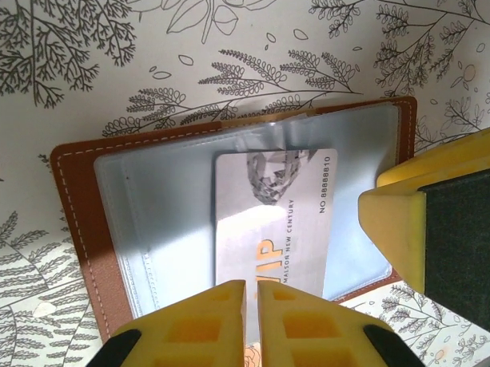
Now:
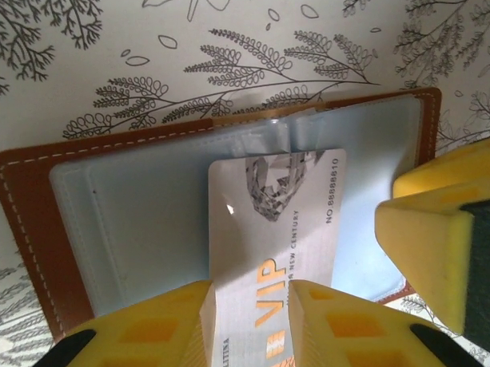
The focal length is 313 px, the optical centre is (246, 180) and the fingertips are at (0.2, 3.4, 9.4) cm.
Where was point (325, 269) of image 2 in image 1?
[318, 254]
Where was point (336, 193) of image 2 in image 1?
[328, 187]
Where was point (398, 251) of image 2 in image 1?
[376, 232]
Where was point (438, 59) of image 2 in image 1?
[413, 72]
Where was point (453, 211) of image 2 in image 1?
[413, 192]
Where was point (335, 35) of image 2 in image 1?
[322, 53]
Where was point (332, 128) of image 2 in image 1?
[322, 130]
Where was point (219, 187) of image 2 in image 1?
[224, 176]
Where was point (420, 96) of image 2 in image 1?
[398, 104]
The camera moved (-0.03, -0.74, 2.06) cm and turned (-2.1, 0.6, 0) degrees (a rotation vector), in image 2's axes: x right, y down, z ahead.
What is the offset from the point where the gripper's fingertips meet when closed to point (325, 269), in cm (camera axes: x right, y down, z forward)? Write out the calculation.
Same point in image 1: (318, 254)
Lens distortion: small
With the camera's turn undone = (318, 254) rotated by (2.1, -0.6, 0) degrees = (314, 242)
Disparity in y = 242 - 269 = -27 px
Pixels from centre = 242 - 180 = 62 px
Depth = (focal length * move down - pixels from centre * move ahead) / disparity = (313 * (-0.74) - 62 * 2.06) / (-27) = (-231.62 - 127.72) / (-27) = -359.34 / (-27) = 13.3 cm
Right of the camera = (x - centre x) * depth / focal length = (325 - 246) * 13.3 / 313 = 3.4 cm
Down from the camera = (y - centre y) * depth / focal length = (269 - 180) * 13.3 / 313 = 3.8 cm
Offset = (right, down, depth) - fingertips = (3.4, 3.8, 13.3) - (0.2, 3.4, 9.4) = (3.2, 0.4, 3.9) cm
Between the fingers? no
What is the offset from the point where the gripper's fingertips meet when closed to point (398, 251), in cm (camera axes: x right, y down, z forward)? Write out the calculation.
Same point in image 1: (376, 232)
Lens distortion: small
With the camera's turn undone = (376, 232) rotated by (2.1, -0.6, 0) degrees = (371, 220)
Disparity in y = 220 - 251 = -31 px
Pixels from centre = 220 - 180 = 40 px
Depth = (focal length * move down - pixels from centre * move ahead) / disparity = (313 * (-0.74) - 40 * 2.06) / (-31) = (-231.62 - 82.4) / (-31) = -314.02 / (-31) = 10.1 cm
Right of the camera = (x - centre x) * depth / focal length = (398 - 246) * 10.1 / 313 = 4.9 cm
Down from the camera = (y - centre y) * depth / focal length = (251 - 180) * 10.1 / 313 = 2.3 cm
Offset = (right, down, depth) - fingertips = (4.9, 2.3, 10.1) - (0.2, 3.4, 9.4) = (4.7, -1.1, 0.7) cm
Between the fingers? maybe
